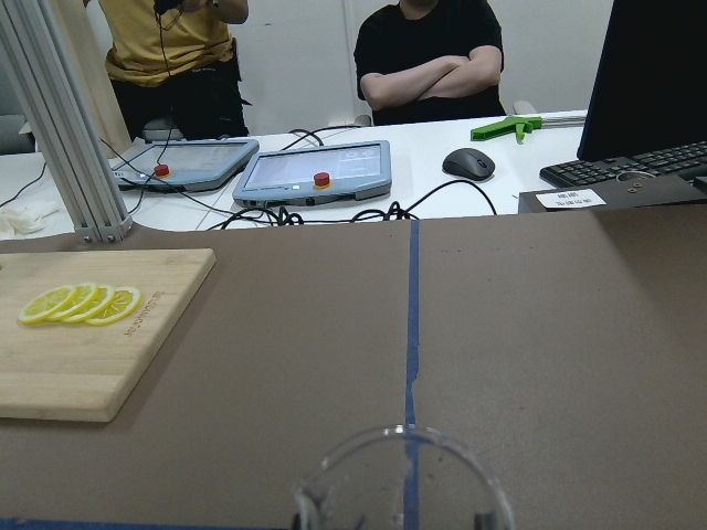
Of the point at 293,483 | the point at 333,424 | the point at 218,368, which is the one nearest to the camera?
the point at 293,483

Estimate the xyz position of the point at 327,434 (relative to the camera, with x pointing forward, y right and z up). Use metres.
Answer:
(0.375, -0.020, -0.126)

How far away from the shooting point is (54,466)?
37.6 cm

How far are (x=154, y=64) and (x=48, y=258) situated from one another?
1.155 metres

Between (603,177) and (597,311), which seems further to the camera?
(603,177)

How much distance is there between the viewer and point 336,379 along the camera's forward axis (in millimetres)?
421

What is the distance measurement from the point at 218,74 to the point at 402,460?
1507 millimetres

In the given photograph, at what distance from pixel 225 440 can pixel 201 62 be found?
1.484 metres

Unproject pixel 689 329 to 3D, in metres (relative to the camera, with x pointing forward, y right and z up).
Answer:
(0.425, 0.279, -0.055)

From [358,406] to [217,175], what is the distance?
75.6 cm

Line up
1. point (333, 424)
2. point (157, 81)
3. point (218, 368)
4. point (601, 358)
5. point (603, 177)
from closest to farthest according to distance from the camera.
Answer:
point (333, 424) → point (601, 358) → point (218, 368) → point (603, 177) → point (157, 81)

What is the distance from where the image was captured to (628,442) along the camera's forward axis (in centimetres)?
34.2

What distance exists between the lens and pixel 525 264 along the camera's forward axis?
0.529 m

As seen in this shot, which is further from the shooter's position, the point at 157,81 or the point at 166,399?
the point at 157,81

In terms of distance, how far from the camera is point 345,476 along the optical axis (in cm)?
34.0

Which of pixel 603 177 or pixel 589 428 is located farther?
pixel 603 177

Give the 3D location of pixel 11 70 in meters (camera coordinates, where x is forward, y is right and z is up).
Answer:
(0.545, -0.368, 0.207)

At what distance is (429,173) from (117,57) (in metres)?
1.176

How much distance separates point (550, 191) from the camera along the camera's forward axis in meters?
0.733

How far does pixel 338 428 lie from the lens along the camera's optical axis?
0.378 meters

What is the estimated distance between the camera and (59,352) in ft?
1.509

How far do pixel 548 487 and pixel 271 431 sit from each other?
0.640 ft

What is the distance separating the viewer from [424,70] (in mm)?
1542
